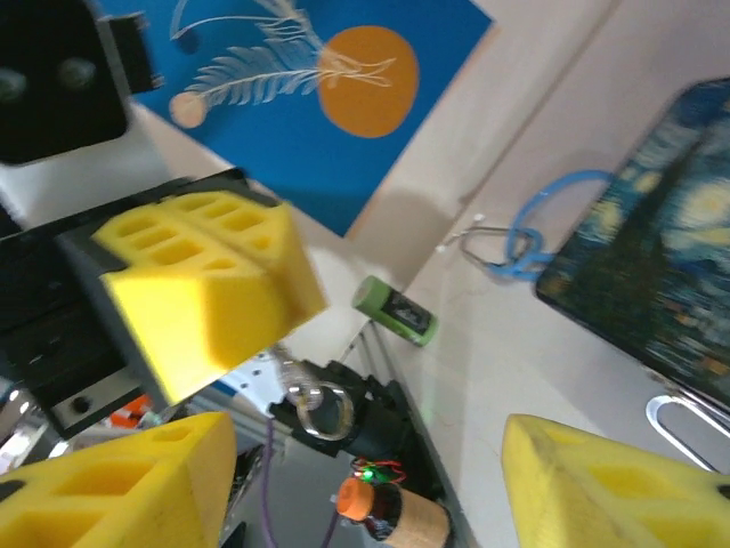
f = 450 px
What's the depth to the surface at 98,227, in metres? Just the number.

0.127

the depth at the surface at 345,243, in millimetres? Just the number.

768

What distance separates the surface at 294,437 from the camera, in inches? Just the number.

17.5

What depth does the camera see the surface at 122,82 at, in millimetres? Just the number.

141

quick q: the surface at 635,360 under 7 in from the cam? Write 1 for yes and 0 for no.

0

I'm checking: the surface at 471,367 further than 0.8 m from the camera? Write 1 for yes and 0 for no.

0

